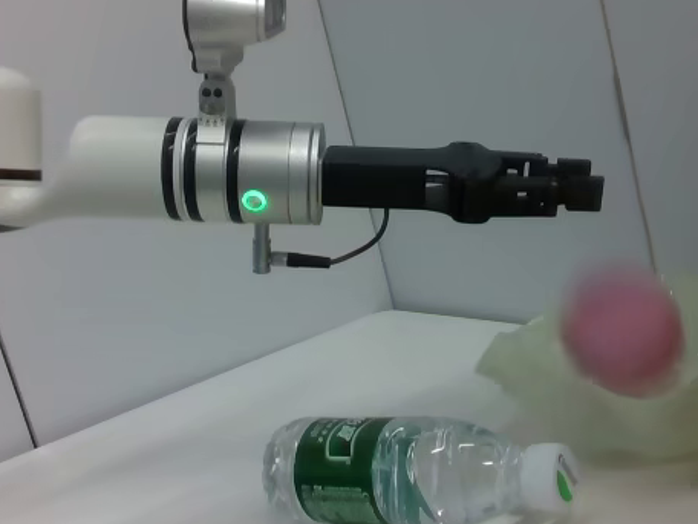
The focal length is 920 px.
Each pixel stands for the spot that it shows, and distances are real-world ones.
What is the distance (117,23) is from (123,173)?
41.6 cm

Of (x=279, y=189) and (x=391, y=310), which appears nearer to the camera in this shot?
(x=279, y=189)

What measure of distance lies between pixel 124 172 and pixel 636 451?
0.322 meters

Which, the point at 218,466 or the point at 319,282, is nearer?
the point at 218,466

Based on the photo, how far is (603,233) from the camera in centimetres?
72.5

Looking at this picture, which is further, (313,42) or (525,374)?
(313,42)

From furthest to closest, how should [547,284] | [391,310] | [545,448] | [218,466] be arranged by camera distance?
1. [391,310]
2. [547,284]
3. [218,466]
4. [545,448]

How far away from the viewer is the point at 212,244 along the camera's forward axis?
0.936 m

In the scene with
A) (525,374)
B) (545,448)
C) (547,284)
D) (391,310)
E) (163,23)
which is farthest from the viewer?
(391,310)

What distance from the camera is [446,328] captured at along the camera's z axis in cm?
90.1

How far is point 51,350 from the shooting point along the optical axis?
2.830 ft

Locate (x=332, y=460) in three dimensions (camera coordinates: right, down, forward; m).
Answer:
(-0.009, 0.108, 0.504)

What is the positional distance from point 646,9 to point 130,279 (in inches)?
20.70

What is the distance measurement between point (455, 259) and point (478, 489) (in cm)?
46.8

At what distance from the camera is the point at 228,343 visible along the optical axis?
3.122 feet

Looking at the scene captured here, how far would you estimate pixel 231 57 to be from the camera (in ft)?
1.672

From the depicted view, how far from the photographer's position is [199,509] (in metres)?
0.614

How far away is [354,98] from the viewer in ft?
3.210

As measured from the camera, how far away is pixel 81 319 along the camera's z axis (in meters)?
0.875

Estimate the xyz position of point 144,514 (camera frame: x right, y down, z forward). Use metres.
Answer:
(-0.138, 0.170, 0.631)

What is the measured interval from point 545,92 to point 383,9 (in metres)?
0.223

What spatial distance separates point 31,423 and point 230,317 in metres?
0.214

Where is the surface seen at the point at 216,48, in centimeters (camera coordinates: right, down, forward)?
(-7.1, -11.5, 50.0)
